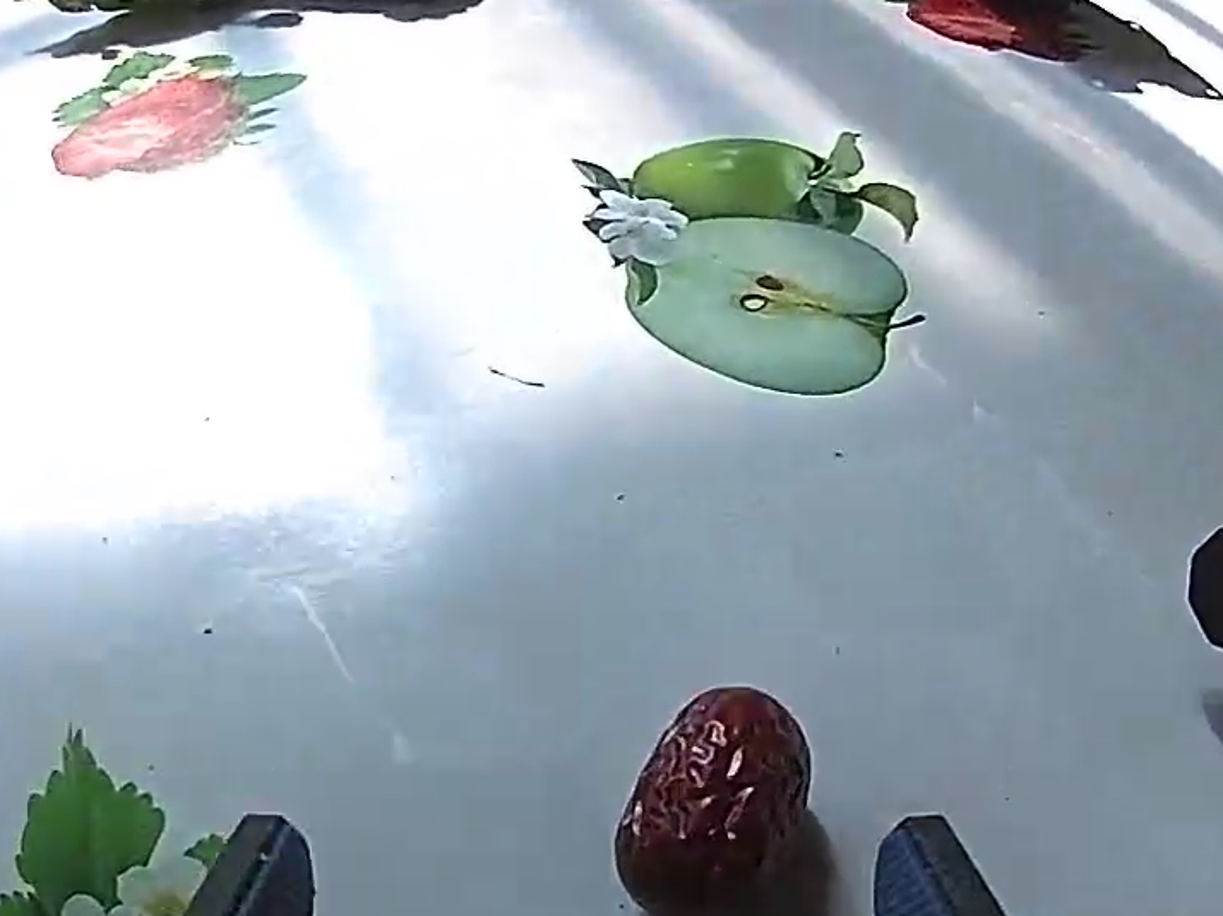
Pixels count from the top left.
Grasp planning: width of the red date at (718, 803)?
2.0 centimetres.
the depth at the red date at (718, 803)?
12.4 centimetres.
